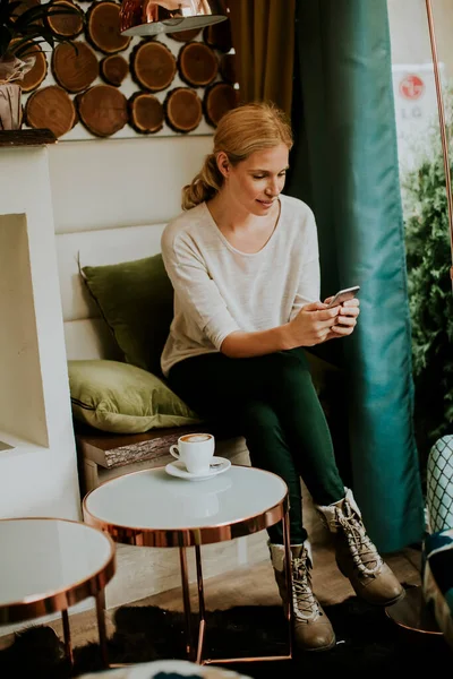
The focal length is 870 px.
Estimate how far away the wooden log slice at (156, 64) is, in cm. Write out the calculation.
Opposite edges: (153, 40), (153, 93)
Actual size: about 17.5 cm
Size in pixels = 93 - 40 = 53 px
Distance = focal length * actual size / size in pixels = 870 * 17.5 / 53 = 287.3 cm
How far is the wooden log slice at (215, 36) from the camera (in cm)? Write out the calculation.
Opposite edges: (227, 19), (227, 53)
Actual size: about 11.7 cm
Size in pixels = 53 - 19 = 34 px
Distance = focal length * actual size / size in pixels = 870 * 11.7 / 34 = 299.4 cm
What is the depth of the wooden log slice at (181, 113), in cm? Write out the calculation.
Opposite edges: (183, 87), (183, 134)
Actual size: about 16.1 cm
Size in pixels = 134 - 87 = 47 px
Distance = focal length * actual size / size in pixels = 870 * 16.1 / 47 = 298.0 cm
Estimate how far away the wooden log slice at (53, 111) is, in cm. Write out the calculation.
Opposite edges: (56, 85), (56, 138)
Actual size: about 16.5 cm
Size in pixels = 138 - 85 = 53 px
Distance = focal length * actual size / size in pixels = 870 * 16.5 / 53 = 270.8 cm
